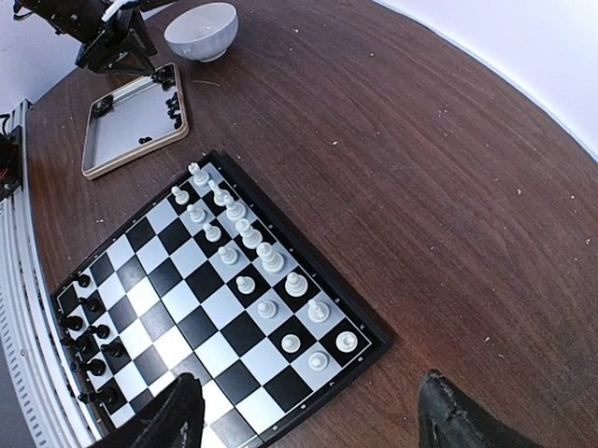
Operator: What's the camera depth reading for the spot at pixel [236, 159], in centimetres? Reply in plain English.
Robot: Close to 36.2 cm.
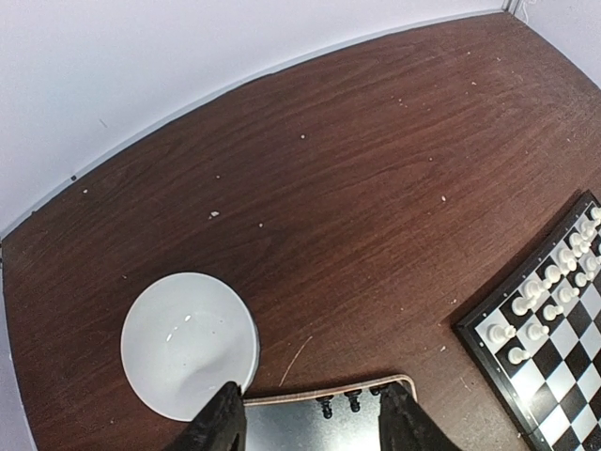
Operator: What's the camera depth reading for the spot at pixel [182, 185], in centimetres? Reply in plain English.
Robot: Close to 35.4 cm.
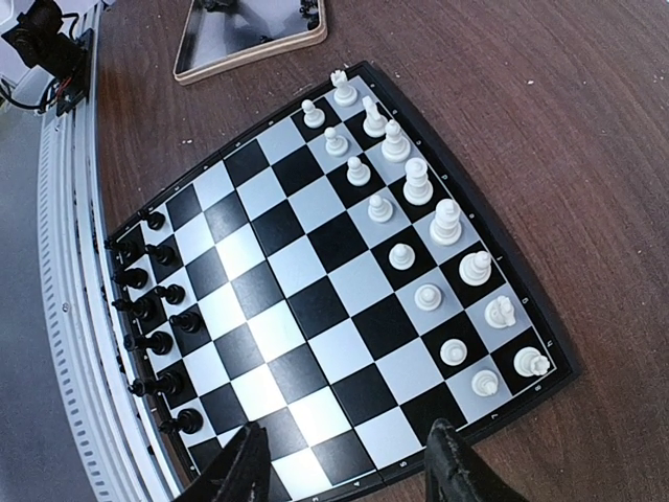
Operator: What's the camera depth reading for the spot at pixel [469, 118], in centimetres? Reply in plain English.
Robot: Close to 24.8 cm.
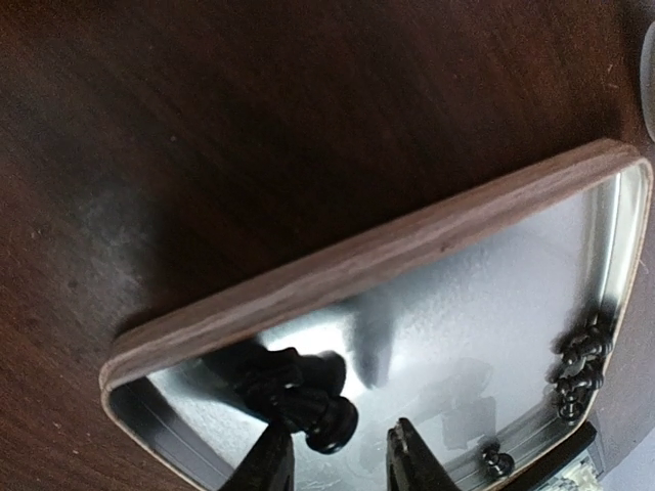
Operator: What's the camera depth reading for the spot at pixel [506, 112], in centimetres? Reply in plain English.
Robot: Close to 7.3 cm.
